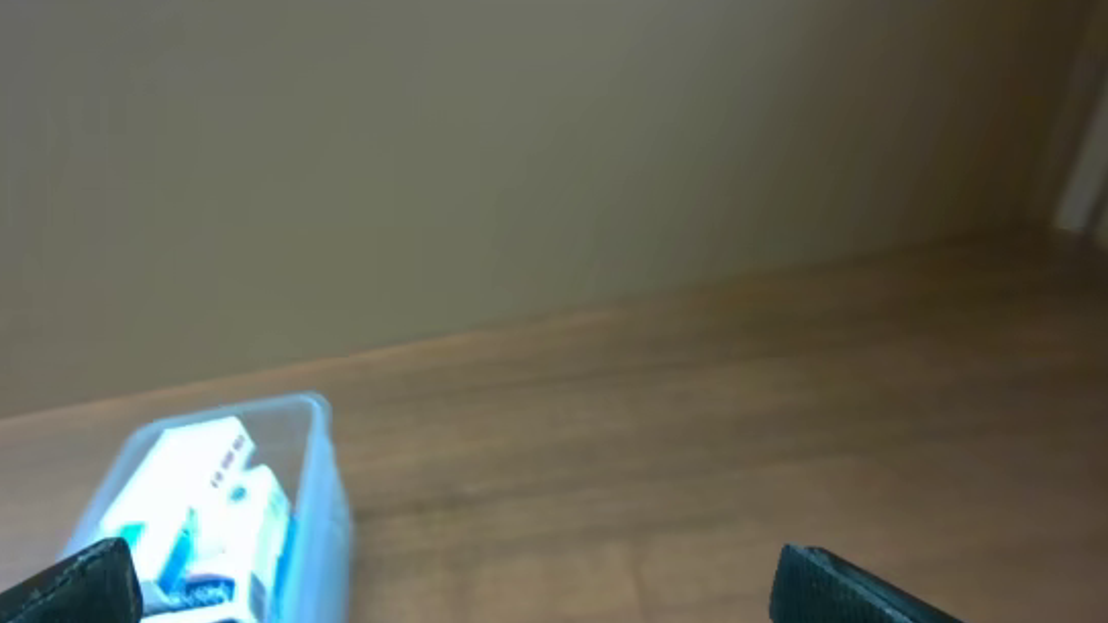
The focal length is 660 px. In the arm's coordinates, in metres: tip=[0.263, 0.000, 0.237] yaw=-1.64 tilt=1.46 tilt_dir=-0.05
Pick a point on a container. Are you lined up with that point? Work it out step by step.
Container: pixel (286, 421)
Spot straight below the gripper: below the picture
Gap right in the picture ≈ -0.153 m
Gap up in the picture ≈ 0.274 m
Picture right, in the arm's axes = (cos(yaw), sin(yaw)) = (cos(-1.64), sin(-1.64)) = (-0.069, -0.998)
Picture up, in the arm's axes = (-sin(yaw), cos(yaw)) = (0.998, -0.069)
Move = gap right · picture right + gap up · picture up = -0.153 · (-0.069, -0.998) + 0.274 · (0.998, -0.069) = (0.284, 0.134) m
Goal = tip + move = (0.263, 0.000) + (0.284, 0.134) = (0.547, 0.134) m
Length of the move = √(0.284² + 0.134²) = 0.314 m
Lined up (within 0.02 m)? 0.314 ≥ 0.02, so no
